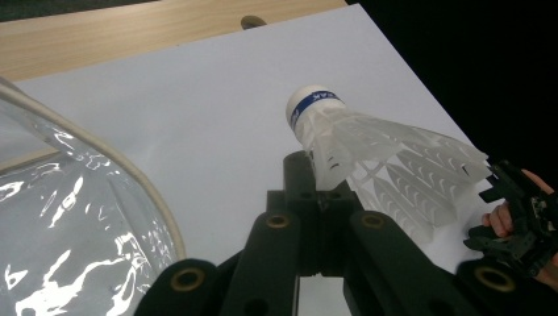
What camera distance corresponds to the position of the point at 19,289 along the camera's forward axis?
243mm

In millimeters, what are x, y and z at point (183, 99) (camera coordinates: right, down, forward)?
(-123, -75, 366)

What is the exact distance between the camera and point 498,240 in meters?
0.386

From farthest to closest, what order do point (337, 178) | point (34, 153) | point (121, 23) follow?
point (121, 23) > point (34, 153) > point (337, 178)

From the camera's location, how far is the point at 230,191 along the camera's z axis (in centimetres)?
34.2

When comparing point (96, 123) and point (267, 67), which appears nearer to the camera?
point (96, 123)

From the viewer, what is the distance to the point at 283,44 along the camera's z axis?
1.534 feet

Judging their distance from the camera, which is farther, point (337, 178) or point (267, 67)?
point (267, 67)

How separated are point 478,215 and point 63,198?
57.3cm

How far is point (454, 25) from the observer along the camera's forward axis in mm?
725

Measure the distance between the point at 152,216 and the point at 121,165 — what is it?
0.212 m

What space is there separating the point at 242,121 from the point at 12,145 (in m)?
0.241

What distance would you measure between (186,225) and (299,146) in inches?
7.14

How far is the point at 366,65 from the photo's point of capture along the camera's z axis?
0.521 metres

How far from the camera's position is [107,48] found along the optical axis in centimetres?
37.6

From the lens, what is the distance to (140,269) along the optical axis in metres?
0.278

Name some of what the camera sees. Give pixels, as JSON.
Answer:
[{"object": "shuttlecock", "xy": [367, 154]}]

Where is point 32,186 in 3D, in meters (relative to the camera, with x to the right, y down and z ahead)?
(-0.238, 0.027, 0.272)
